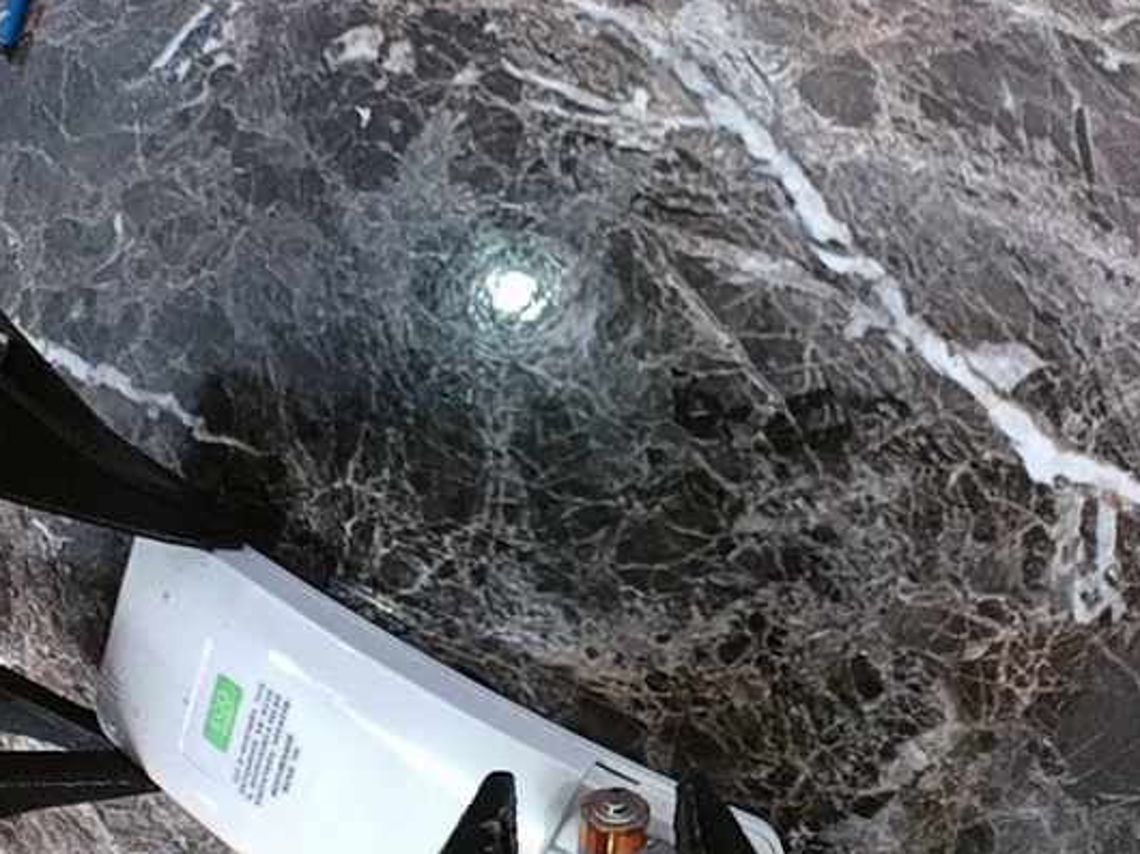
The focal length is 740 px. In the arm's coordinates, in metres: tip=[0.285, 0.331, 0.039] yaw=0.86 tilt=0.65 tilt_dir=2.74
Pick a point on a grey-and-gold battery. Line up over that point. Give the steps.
Grey-and-gold battery: pixel (616, 814)
Spot straight below the gripper: (601, 794)
Offset right in the image ≈ 0.003 m
Offset up in the image ≈ -0.002 m
Image right, in the arm's axes = (cos(yaw), sin(yaw)) = (cos(0.86), sin(0.86)) = (0.652, 0.758)
Image up, in the arm's axes = (-sin(yaw), cos(yaw)) = (-0.758, 0.652)
Move = offset right * image right + offset up * image up = 0.003 * (0.652, 0.758) + (-0.002) * (-0.758, 0.652) = (0.003, 0.001) m
Target = tip + move = (0.285, 0.331) + (0.003, 0.001) = (0.288, 0.332) m
Distance to move = sqrt(0.003^2 + 0.001^2) = 0.003 m
Lined up before the move (within 0.02 m)? 0.003 < 0.02, so yes
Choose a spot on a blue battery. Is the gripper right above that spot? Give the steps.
Blue battery: pixel (7, 33)
Spot straight below the gripper: (601, 794)
Offset right in the image ≈ -0.247 m
Offset up in the image ≈ 0.228 m
Image right, in the arm's axes = (cos(yaw), sin(yaw)) = (cos(0.86), sin(0.86)) = (0.652, 0.758)
Image up, in the arm's axes = (-sin(yaw), cos(yaw)) = (-0.758, 0.652)
Move = offset right * image right + offset up * image up = -0.247 * (0.652, 0.758) + 0.228 * (-0.758, 0.652) = (-0.334, -0.039) m
Target = tip + move = (0.285, 0.331) + (-0.334, -0.039) = (-0.049, 0.292) m
Distance to move = sqrt((-0.334)^2 + (-0.039)^2) = 0.336 m
Lined up (within 0.02 m)? 0.336 >= 0.02, so no
